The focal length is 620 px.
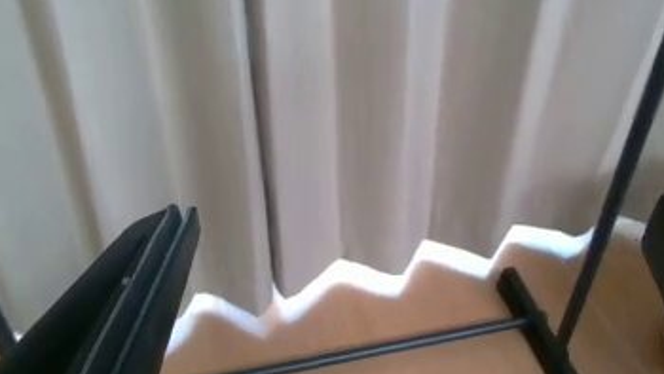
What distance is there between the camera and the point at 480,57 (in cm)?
96.0

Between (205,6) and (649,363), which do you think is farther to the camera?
(649,363)

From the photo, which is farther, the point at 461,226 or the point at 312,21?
the point at 461,226

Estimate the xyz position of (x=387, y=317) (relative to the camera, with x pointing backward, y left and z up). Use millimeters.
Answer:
(-1110, -101, -236)

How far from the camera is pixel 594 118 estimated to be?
1.077 m

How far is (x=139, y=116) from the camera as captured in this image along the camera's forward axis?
886mm

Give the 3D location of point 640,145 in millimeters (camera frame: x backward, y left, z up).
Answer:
(-733, -370, 51)

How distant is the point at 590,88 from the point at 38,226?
2.949 feet

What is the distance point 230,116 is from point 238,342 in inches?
16.35

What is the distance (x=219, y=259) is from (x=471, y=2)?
0.564m

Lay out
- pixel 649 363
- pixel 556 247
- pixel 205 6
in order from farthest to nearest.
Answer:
pixel 556 247
pixel 649 363
pixel 205 6

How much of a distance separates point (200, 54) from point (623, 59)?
668 mm

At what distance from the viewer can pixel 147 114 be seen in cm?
88.9

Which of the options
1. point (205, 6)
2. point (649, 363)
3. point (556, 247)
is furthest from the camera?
point (556, 247)

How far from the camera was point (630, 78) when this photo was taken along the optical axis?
103.8 centimetres

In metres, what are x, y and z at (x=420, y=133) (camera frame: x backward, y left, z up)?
(-1.015, -0.143, 0.085)

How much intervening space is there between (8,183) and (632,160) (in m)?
0.827

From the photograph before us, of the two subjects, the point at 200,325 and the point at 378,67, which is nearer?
the point at 378,67

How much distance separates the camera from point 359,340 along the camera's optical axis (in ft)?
3.513

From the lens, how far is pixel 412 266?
1212 mm

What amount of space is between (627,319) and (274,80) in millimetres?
760

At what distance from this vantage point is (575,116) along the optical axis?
106.4 cm

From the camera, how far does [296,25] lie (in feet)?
2.781
